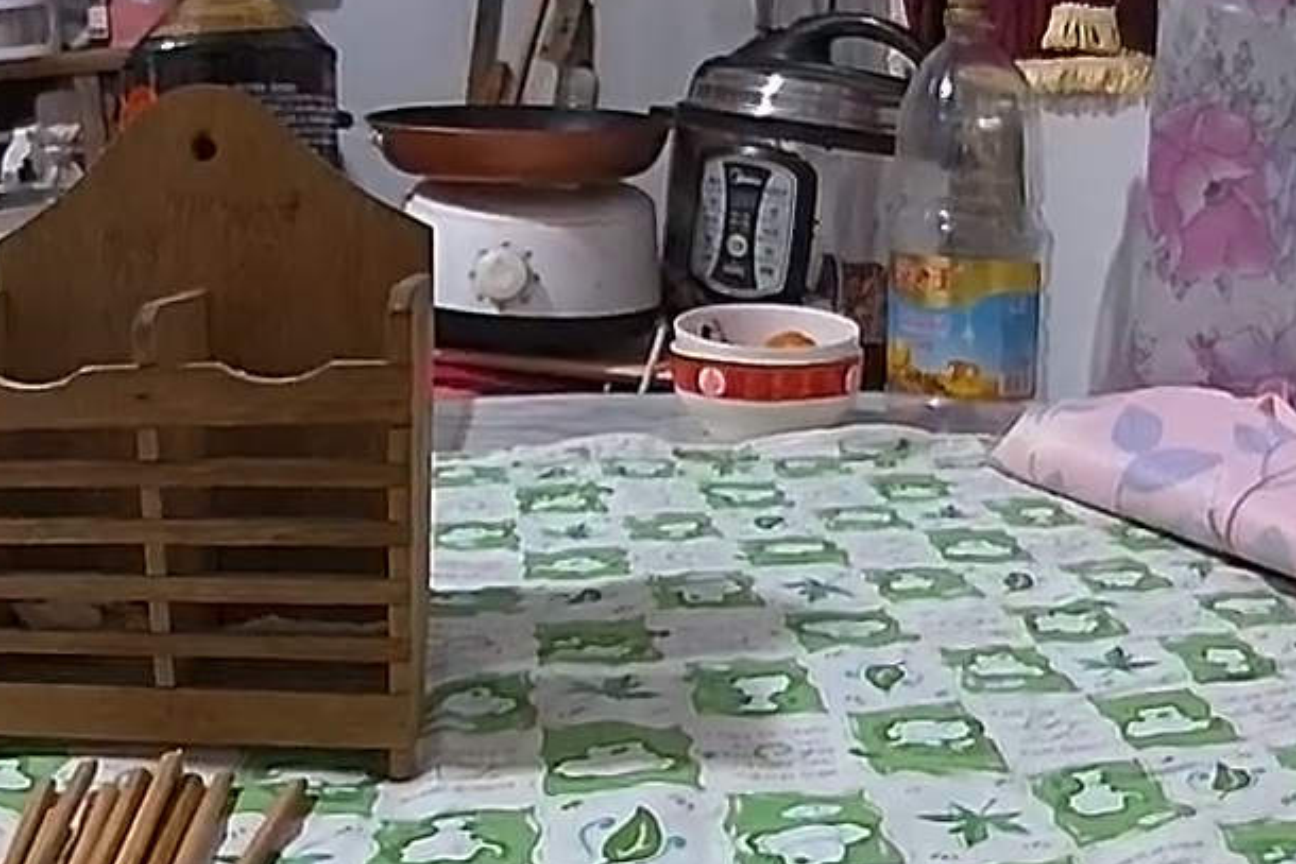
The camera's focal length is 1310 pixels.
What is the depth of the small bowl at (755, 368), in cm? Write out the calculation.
Actual size ~ 11.7 cm
Opposite edges: (668, 368), (861, 368)
Size in the image = 861 - 668 = 193 px
Distance from the camera = focal length * actual size / size in the image = 1310 * 11.7 / 193 = 79.4 cm
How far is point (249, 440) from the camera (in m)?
0.35
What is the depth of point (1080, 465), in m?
0.60
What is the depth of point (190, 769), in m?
0.37
